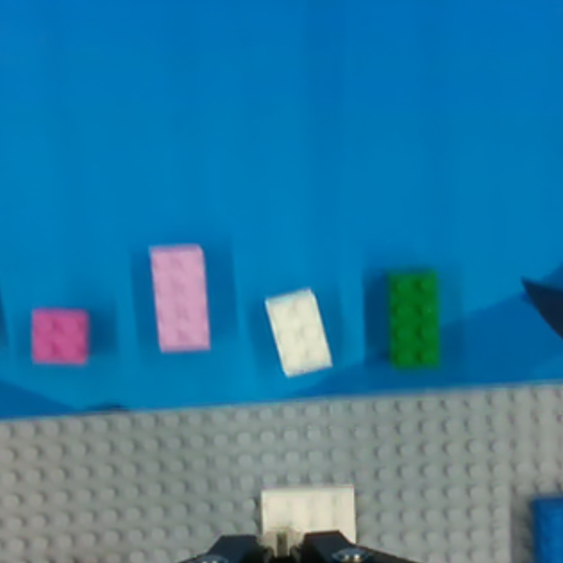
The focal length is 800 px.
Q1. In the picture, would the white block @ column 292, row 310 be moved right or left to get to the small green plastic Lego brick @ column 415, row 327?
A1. right

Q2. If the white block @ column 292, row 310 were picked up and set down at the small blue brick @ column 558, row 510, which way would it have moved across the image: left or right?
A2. right

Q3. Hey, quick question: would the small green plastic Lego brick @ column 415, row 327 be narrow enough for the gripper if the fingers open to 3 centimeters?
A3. Yes

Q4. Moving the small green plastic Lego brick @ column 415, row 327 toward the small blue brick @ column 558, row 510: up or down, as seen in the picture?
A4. down

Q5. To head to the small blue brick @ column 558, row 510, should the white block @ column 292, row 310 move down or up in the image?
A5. down

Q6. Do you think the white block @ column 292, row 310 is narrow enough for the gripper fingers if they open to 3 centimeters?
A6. Yes

